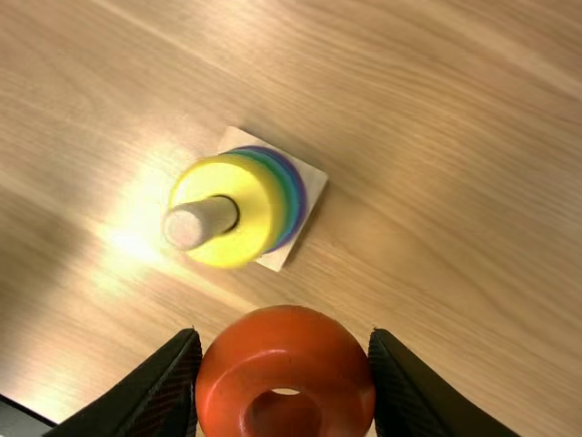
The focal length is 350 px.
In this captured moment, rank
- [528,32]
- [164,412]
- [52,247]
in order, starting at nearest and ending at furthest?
[164,412], [528,32], [52,247]

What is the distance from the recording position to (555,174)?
0.273m

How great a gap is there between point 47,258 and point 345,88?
0.927ft

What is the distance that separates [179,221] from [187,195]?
73mm

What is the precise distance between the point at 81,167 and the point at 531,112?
35.9 cm

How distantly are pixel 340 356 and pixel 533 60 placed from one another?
0.967 ft

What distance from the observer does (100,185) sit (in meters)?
0.287

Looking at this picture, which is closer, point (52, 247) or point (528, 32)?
point (528, 32)

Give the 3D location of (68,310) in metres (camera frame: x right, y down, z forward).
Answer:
(-0.187, 0.078, 0.302)

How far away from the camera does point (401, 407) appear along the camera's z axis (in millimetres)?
70

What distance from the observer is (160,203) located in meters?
0.288

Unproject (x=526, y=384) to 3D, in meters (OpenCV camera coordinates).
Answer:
(0.204, 0.140, 0.296)

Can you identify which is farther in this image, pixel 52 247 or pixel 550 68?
pixel 52 247

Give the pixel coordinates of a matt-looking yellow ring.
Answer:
[255,197]

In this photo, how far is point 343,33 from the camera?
0.266 m

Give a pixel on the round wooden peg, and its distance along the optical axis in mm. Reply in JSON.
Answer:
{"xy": [191, 226], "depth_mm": 100}

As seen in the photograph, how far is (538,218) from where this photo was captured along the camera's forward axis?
278 millimetres

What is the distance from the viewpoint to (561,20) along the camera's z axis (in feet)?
0.851

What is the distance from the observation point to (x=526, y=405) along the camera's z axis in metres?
0.298
